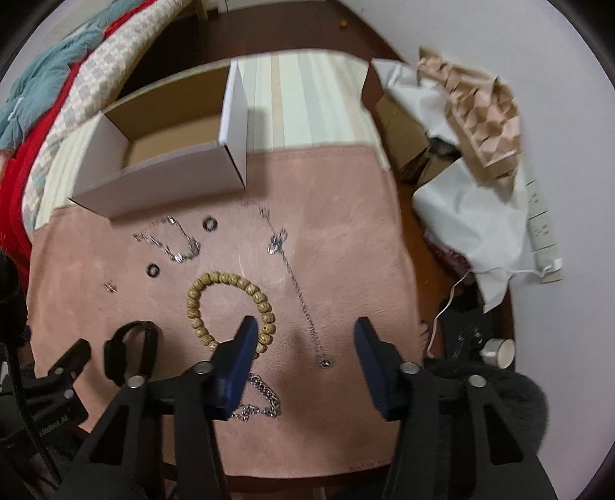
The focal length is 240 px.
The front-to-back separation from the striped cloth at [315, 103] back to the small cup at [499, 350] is 24.4 cm.
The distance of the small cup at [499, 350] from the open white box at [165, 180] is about 81.6 cm.
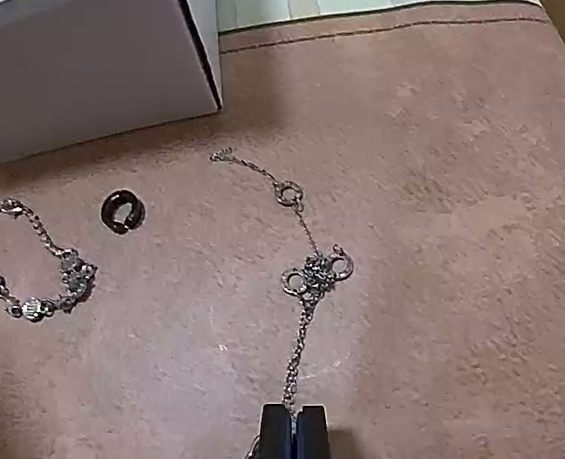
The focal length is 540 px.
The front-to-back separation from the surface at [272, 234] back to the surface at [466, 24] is 2.8 cm.
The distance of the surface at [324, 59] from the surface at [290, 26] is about 2.2 cm.
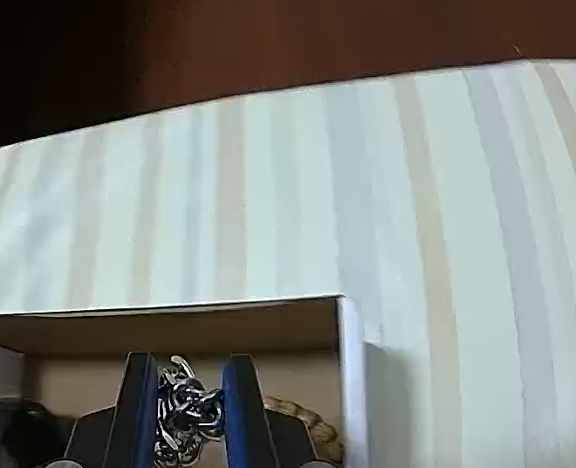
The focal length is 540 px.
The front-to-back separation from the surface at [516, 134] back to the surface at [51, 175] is 4.2 cm.
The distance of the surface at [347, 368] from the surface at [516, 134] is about 16.7 cm.
